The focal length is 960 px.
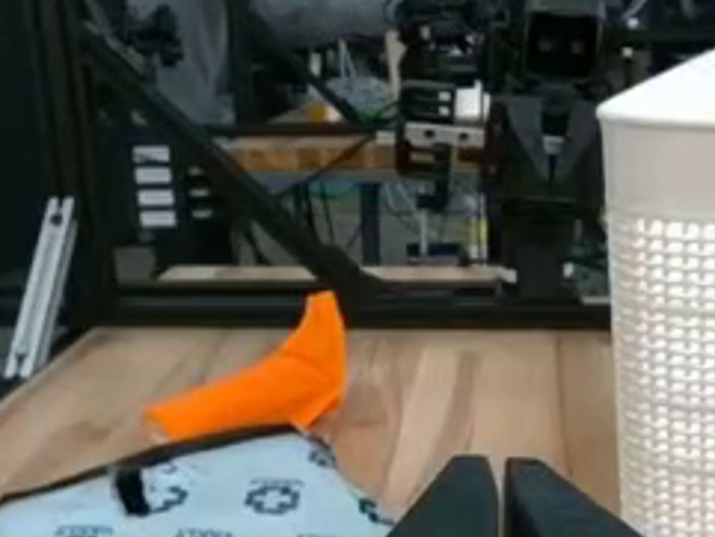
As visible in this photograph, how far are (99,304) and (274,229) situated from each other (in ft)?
0.53

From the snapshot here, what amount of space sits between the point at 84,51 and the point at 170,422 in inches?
13.35

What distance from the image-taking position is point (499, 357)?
2.263ft

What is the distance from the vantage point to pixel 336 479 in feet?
1.44

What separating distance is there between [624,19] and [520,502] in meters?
0.54

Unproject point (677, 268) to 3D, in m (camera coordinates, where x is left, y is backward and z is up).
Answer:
(-0.076, -0.223, 0.000)

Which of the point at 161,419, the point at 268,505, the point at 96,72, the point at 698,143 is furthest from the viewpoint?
the point at 96,72

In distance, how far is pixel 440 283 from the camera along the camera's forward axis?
80.4 centimetres

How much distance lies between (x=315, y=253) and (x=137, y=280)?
179 mm

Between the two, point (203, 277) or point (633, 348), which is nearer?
point (633, 348)

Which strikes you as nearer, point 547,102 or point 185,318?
point 547,102

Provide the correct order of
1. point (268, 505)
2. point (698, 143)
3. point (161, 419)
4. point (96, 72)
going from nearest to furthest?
point (698, 143), point (268, 505), point (161, 419), point (96, 72)

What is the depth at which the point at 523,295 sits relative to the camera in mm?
754

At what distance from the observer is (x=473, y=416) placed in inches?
23.30

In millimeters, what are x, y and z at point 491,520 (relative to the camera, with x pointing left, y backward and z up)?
(-12, -85, -23)

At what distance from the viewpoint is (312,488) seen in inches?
16.89

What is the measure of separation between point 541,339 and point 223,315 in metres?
0.26

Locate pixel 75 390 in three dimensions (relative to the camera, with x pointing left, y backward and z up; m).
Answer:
(0.193, -0.675, -0.085)

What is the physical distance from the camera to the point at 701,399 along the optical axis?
23.0 cm

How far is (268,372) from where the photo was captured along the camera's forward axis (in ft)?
1.94

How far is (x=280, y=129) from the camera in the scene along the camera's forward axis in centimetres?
198.4

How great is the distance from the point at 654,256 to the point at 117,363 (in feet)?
1.85

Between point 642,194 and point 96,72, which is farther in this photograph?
point 96,72
